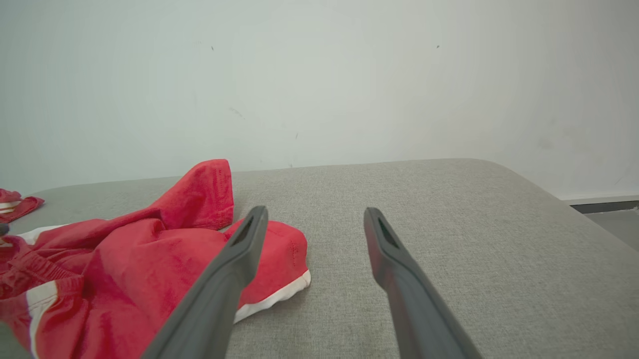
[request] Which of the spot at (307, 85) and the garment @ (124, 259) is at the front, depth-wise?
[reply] The garment @ (124, 259)
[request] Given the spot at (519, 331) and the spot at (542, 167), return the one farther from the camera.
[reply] The spot at (542, 167)
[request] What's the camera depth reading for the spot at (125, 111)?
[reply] Roughly 68.9 cm
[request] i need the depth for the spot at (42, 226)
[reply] Roughly 33.7 cm
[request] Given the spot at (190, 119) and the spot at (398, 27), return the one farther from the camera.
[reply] The spot at (190, 119)
